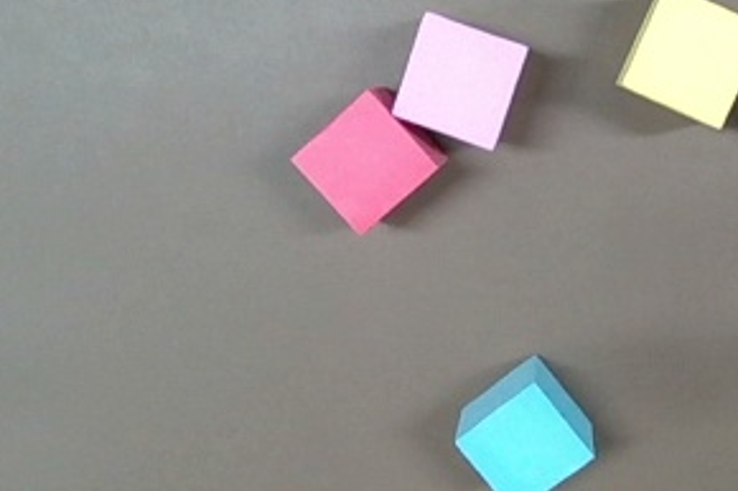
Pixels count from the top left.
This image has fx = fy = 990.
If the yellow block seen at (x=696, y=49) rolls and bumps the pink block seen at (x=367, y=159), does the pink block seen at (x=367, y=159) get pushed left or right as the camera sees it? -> left
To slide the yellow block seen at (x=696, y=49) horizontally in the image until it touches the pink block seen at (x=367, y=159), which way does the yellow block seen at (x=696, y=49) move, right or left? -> left
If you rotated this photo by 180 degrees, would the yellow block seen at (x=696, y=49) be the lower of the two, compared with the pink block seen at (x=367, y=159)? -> yes
